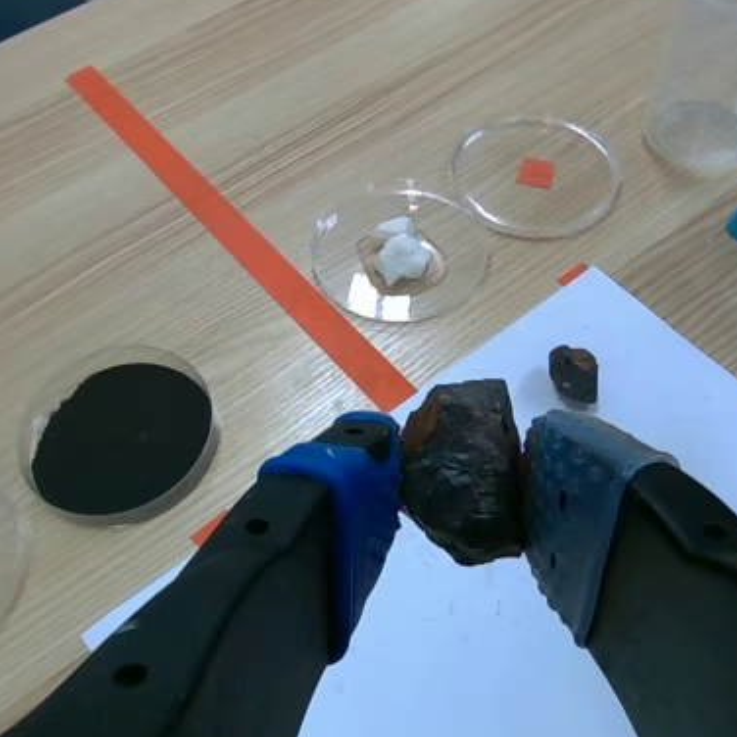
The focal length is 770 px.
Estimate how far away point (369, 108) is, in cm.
46.0
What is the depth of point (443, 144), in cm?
44.3
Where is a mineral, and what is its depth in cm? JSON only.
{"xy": [463, 461], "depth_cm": 13.9}
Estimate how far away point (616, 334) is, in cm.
37.5
